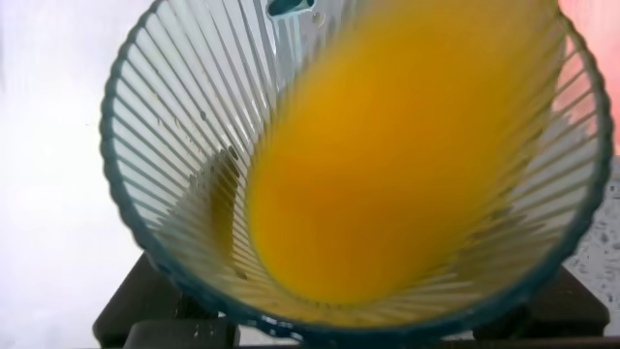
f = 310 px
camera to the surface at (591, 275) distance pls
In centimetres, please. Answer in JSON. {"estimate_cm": 17.0}
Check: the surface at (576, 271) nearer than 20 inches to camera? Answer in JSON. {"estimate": true}
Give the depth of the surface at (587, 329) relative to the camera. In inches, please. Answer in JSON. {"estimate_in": 2.6}
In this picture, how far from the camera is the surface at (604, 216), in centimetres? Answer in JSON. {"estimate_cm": 16.5}
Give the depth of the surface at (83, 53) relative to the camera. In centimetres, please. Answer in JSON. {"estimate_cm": 28.4}
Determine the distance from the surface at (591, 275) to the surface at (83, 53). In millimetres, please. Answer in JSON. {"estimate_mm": 412}
